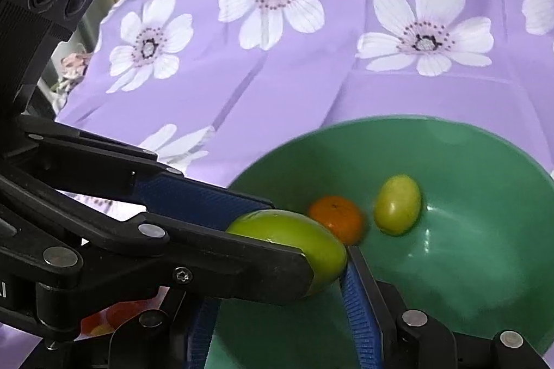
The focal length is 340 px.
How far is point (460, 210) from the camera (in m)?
0.221
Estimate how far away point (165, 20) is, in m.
0.667
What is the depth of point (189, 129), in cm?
45.1
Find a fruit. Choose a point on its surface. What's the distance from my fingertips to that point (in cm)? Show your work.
Where the fingertips would meet: pixel (287, 261), depth ~ 12.9 cm
Fruit: pixel (290, 228), depth ~ 10.7 cm
Ahead = object depth - fingertip depth = 10.7 - 12.9 = -2.2 cm
Right of the fingertips ~ 0.1 cm
Down from the fingertips ~ -1.7 cm
Straight-line distance = sqrt(ahead**2 + right**2 + down**2) = sqrt((-2.2)**2 + 0.1**2 + (-1.7)**2) = 2.8 cm
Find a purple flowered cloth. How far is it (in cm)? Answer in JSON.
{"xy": [188, 81], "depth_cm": 59.8}
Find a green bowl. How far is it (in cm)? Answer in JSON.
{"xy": [487, 260], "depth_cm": 19.2}
